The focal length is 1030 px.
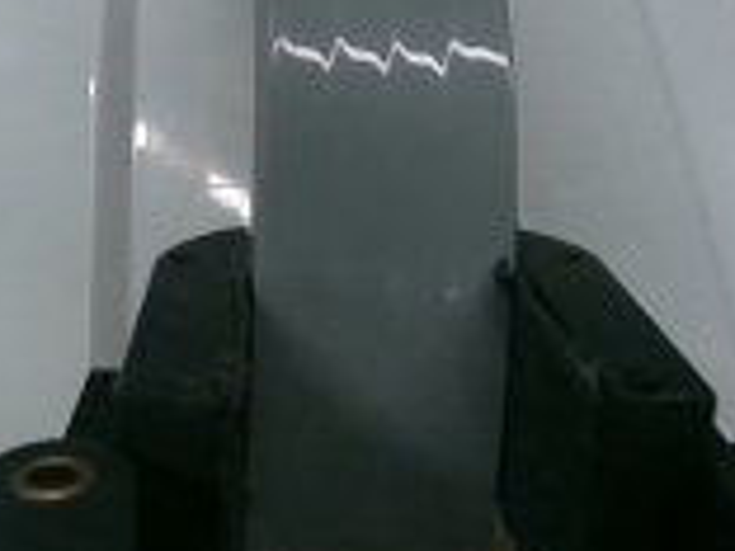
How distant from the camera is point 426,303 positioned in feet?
0.325

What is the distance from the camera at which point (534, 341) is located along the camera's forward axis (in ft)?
0.301

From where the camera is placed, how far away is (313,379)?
98 mm

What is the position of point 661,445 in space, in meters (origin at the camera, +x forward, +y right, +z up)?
(0.078, 0.021, -0.012)

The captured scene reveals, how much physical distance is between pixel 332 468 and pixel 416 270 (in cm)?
2.1

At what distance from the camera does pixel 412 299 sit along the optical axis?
0.324ft

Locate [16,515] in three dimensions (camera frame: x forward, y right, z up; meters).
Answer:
(0.066, -0.023, -0.016)

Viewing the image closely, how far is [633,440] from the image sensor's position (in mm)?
78

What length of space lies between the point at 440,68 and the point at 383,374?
1.27 inches

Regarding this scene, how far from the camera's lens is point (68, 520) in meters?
0.065

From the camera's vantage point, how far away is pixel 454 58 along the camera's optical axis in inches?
4.22

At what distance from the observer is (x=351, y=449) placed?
0.326 feet

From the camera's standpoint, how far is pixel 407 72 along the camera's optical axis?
0.346 feet

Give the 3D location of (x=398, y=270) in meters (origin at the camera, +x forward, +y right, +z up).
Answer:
(0.099, 0.003, 0.001)
